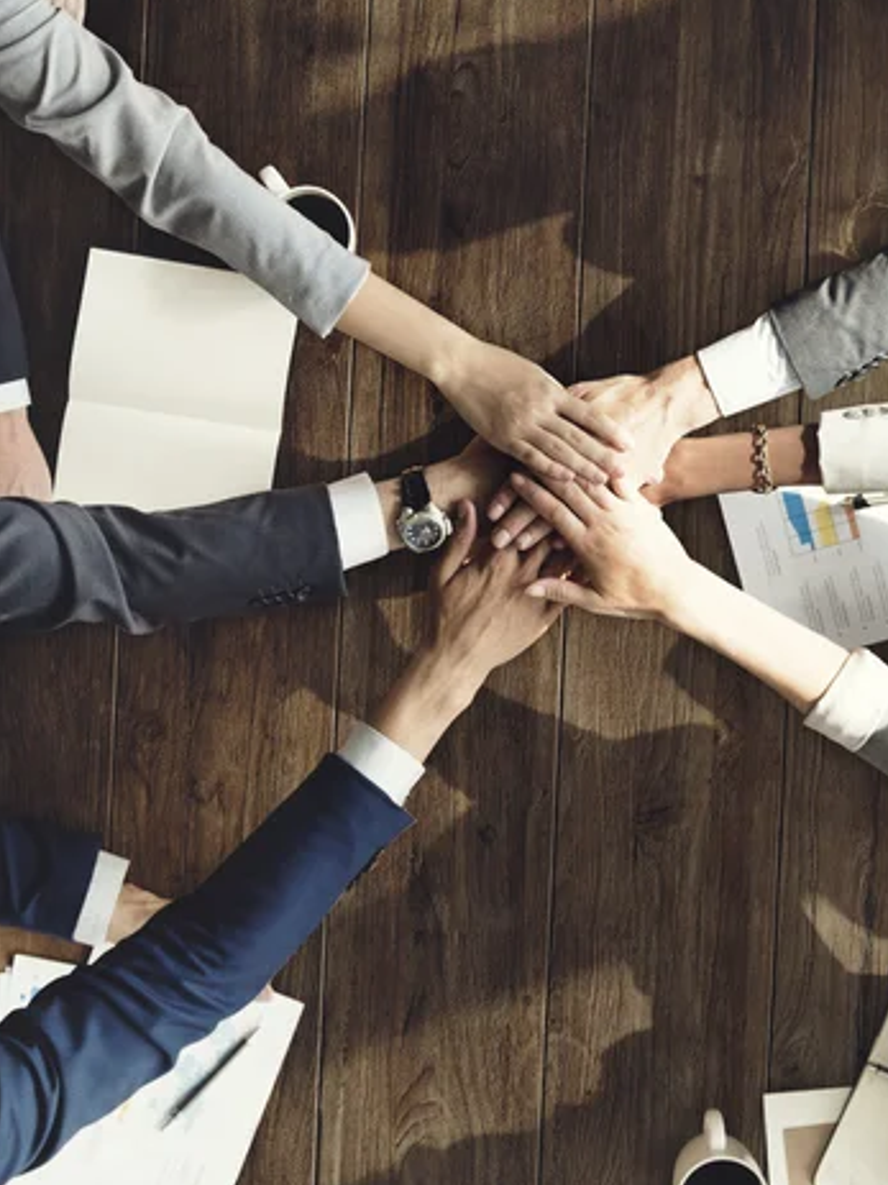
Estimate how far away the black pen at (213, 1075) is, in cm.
172.3
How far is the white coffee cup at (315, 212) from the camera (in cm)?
164.5
